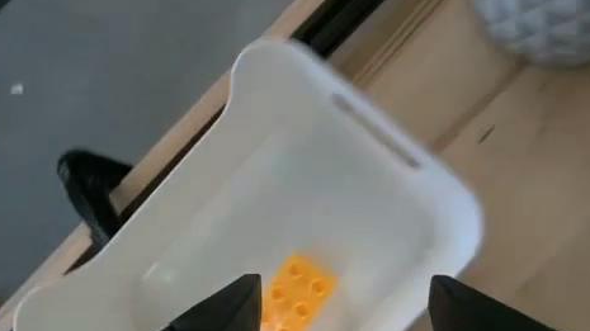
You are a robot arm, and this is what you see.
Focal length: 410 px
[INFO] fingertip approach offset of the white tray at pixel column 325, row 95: 12.1 centimetres
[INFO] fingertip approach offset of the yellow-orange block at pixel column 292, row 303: 10.6 centimetres
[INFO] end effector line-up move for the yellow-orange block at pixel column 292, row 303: left by 2.3 centimetres and down by 6.6 centimetres
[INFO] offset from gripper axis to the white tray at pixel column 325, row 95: left by 0.5 centimetres and up by 4.6 centimetres
